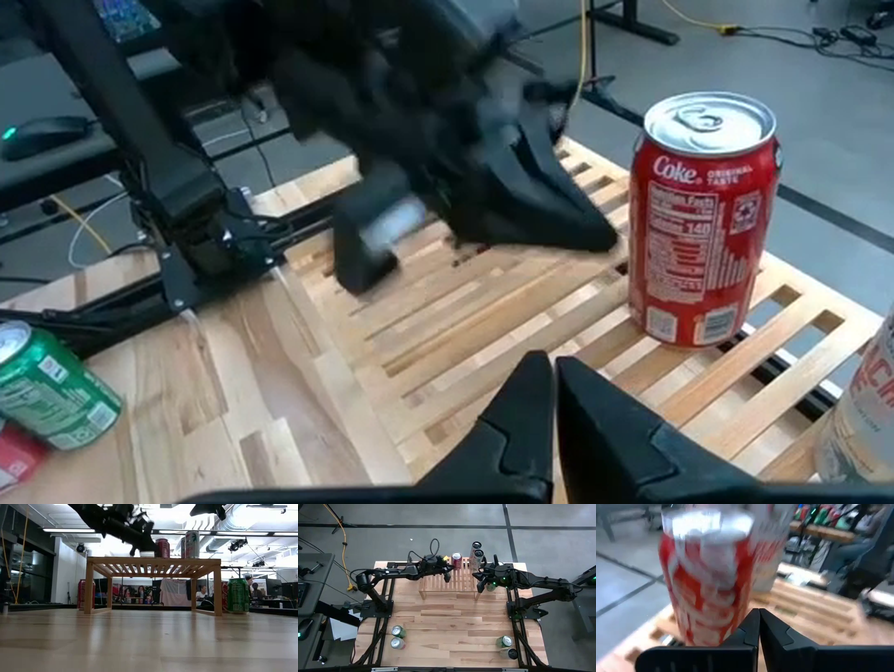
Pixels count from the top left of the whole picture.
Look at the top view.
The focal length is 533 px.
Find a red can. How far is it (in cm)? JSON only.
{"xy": [699, 217], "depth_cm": 23.1}
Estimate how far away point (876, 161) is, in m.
2.01
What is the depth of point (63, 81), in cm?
104.3
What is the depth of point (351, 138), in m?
0.28
